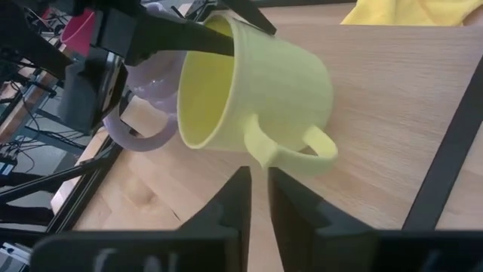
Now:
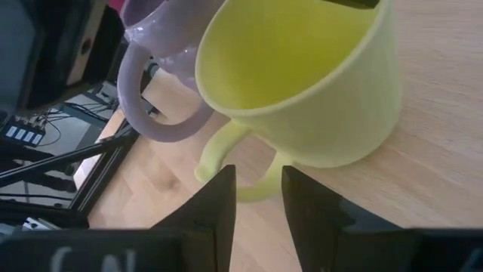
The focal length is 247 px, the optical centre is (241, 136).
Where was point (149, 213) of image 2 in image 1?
[128, 228]
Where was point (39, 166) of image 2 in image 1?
[16, 191]
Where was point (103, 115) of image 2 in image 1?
[80, 142]
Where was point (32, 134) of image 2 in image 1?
[3, 164]
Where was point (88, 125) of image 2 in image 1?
[64, 152]
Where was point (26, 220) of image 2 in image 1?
[3, 245]
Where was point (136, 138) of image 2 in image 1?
[115, 160]
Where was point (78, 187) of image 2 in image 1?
[56, 211]
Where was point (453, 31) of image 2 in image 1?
[335, 65]
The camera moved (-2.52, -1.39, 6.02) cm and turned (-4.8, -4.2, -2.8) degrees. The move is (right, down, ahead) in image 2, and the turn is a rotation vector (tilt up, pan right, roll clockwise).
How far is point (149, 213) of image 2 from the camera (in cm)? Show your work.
Match in image 1: (128, 228)
Lens distortion: small
With the camera's turn undone = (128, 228) rotated by (4.8, 4.2, 2.8) degrees = (148, 198)
Shift in y = 198 - 213 = -15 px
Pixels from centre = 198 - 136 = 62 px
Depth = (focal length * move down - pixels from centre * move ahead) / shift = (247 * (-1.39) - 62 * 6.02) / (-15) = (-343.33 - 373.24) / (-15) = -716.57 / (-15) = 47.8 cm
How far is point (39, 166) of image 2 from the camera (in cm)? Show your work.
Match in image 1: (16, 191)
Lens distortion: small
With the camera's turn undone = (16, 191) rotated by (4.8, 4.2, 2.8) degrees = (48, 157)
Shift in x = 48 - 39 = 9 px, too small to triangulate
Estimated depth ≈ 48.9 cm
